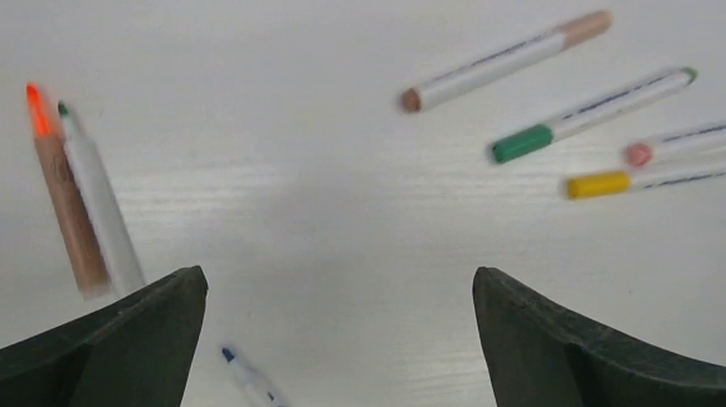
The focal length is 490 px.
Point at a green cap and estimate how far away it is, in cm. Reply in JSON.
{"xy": [537, 136], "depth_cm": 25.8}
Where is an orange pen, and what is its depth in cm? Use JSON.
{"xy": [91, 274], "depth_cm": 23.9}
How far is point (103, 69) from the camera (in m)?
0.24
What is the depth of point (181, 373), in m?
0.13
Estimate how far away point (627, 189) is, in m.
0.27
